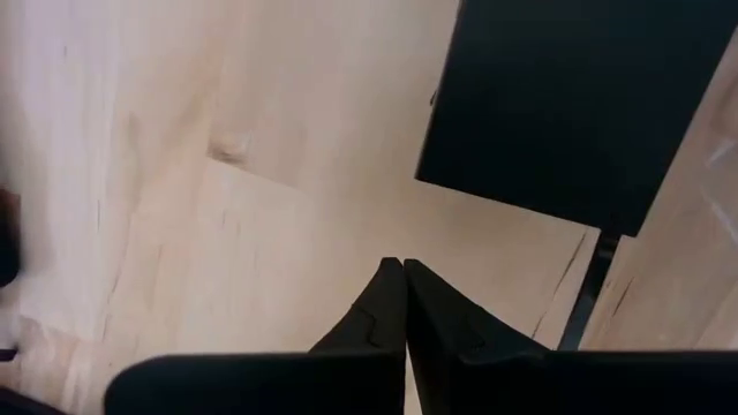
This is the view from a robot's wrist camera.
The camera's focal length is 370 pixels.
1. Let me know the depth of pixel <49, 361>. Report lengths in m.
0.197 m.
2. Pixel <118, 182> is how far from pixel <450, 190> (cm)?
14.2 cm.
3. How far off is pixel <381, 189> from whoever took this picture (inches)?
5.6 in.
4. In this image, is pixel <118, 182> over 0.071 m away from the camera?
Yes.
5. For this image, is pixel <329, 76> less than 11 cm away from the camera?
No.
